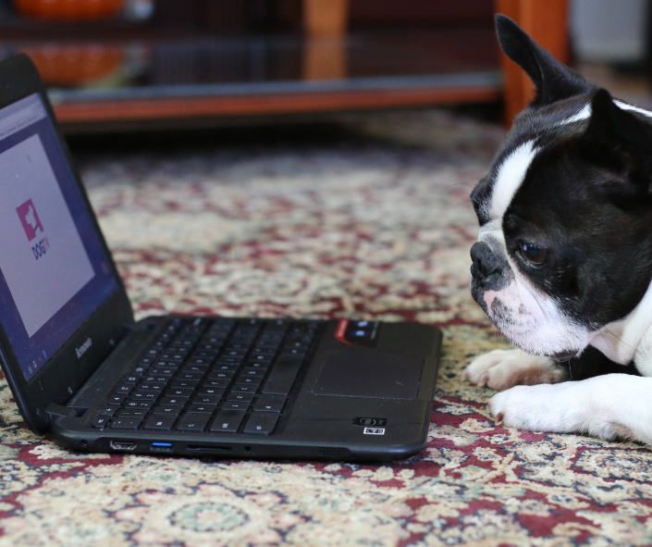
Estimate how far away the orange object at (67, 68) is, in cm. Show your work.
Endpoints: (22, 50), (124, 49)
Actual size ~ 35.7 cm
Size in the image = sqrt((124 - 22)**2 + (50 - 49)**2) = 102 px
Focal length ~ 800 px
Depth = focal length * actual size / size in the image = 800 * 35.7 / 102 = 280.0 cm
